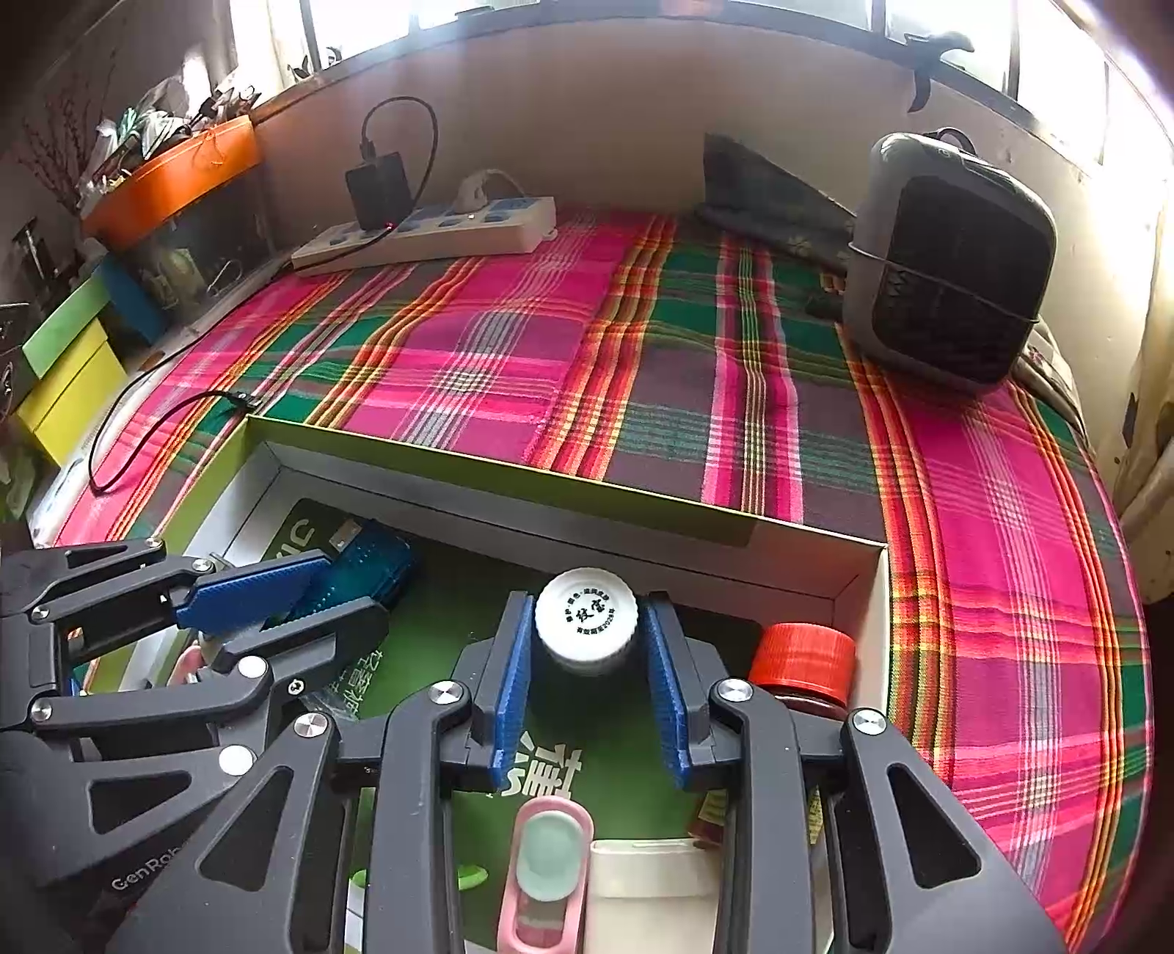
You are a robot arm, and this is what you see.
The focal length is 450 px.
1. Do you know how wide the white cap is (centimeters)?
2.5 cm
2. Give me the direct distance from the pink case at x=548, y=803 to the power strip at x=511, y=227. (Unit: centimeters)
33.5 cm
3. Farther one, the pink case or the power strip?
the power strip
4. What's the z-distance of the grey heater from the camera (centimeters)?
14.6 cm
